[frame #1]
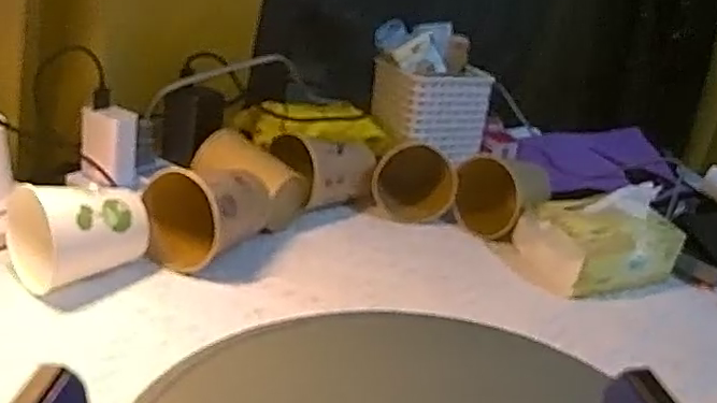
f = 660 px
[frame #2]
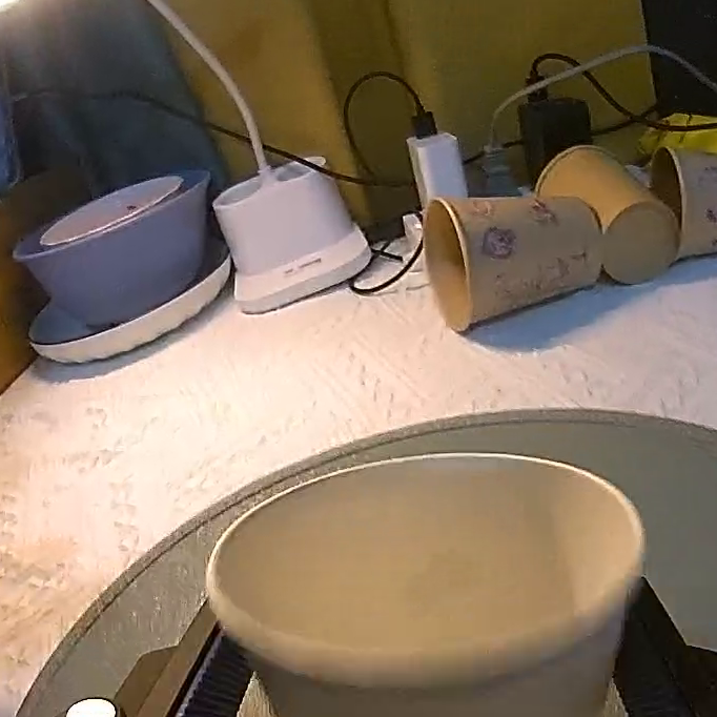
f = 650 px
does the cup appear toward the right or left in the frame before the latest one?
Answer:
left
